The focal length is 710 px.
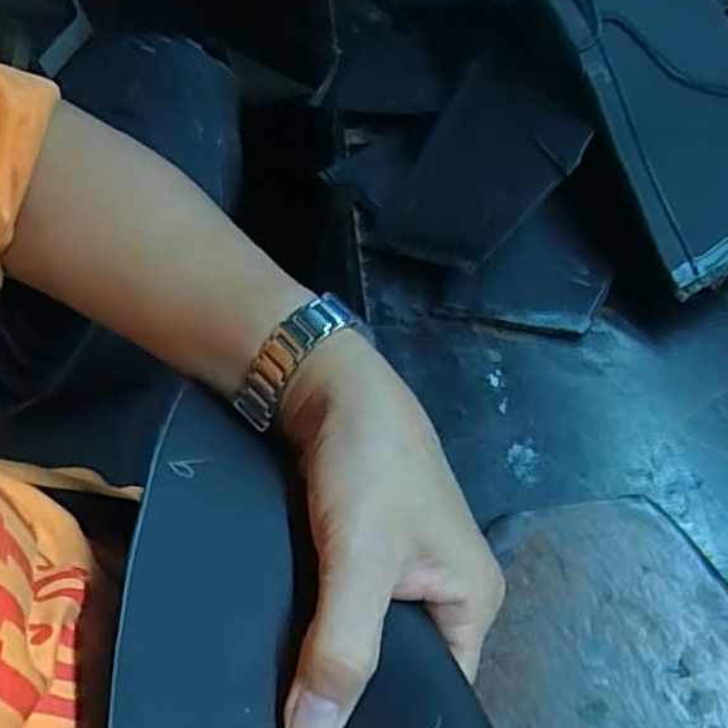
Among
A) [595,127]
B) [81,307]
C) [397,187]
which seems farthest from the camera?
[397,187]

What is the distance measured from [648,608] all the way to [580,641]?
3.0cm

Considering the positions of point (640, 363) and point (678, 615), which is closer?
point (678, 615)

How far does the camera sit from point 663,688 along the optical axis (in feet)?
0.827

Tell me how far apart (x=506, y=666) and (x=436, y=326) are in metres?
0.168

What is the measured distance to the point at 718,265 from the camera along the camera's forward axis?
1.131 ft

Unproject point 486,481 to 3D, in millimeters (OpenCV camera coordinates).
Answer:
(55, 53, 319)

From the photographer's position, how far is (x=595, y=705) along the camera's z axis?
0.820ft

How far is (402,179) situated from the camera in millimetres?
408

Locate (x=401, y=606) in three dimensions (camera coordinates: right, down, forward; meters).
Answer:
(0.012, 0.078, 0.228)

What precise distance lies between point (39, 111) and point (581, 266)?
0.866 feet

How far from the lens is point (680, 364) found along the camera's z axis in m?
0.349

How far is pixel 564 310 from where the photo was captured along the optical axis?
363mm

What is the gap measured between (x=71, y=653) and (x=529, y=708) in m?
0.157

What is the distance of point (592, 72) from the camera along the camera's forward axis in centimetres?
34.0

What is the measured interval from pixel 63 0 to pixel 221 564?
2.308 meters

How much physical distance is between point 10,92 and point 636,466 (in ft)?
1.022

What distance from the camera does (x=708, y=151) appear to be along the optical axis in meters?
0.357

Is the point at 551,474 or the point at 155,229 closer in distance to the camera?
the point at 155,229

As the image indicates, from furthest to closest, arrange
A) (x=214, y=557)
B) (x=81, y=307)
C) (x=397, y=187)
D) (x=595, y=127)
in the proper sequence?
(x=397, y=187) → (x=595, y=127) → (x=81, y=307) → (x=214, y=557)

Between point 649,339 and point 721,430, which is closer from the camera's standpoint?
point 721,430

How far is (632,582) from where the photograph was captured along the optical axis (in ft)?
0.890

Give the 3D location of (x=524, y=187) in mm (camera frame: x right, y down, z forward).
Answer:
(79, -87, 350)
